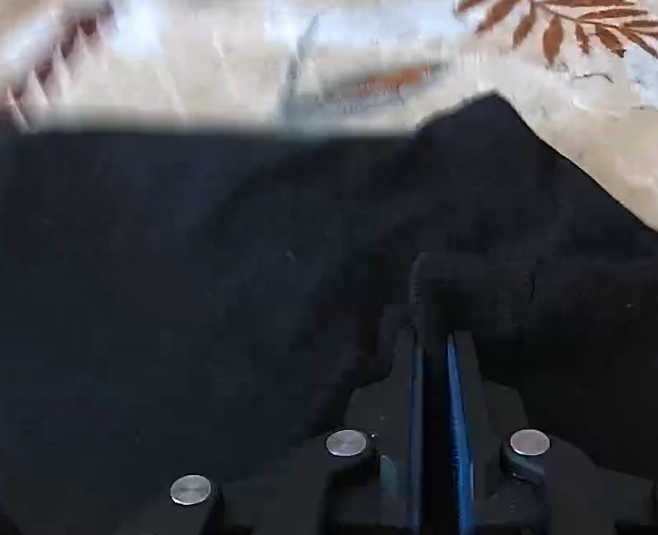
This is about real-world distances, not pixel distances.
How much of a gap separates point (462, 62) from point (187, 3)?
160 millimetres

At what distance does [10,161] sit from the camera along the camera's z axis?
18.2 cm

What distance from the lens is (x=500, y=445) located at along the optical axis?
77 millimetres

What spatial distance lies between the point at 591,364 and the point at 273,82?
6.65 inches

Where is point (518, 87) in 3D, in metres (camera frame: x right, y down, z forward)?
(0.078, -0.075, 0.189)

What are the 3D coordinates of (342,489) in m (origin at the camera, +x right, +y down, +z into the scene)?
(0.001, 0.035, 0.074)

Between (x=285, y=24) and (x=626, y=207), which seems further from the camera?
(x=285, y=24)

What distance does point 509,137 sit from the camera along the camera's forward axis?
157 millimetres

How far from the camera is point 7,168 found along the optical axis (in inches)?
7.10

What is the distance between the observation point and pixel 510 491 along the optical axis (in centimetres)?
6.9

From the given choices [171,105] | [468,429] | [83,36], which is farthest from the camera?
[83,36]

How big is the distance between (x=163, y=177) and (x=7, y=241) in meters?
0.072

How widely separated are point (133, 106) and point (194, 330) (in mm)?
127

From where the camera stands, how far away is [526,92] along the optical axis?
187 millimetres

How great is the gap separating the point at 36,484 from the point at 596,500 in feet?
0.507

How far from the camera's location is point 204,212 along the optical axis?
0.163 m

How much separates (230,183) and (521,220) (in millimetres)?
97

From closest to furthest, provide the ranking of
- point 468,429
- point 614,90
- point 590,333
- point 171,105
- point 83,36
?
point 468,429 → point 590,333 → point 614,90 → point 171,105 → point 83,36

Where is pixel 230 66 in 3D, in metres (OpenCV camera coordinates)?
(-0.049, -0.091, 0.216)

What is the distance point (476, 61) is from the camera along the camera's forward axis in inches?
7.82

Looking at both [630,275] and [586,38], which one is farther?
[586,38]

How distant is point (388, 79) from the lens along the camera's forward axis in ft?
0.656

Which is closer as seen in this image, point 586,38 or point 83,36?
point 586,38
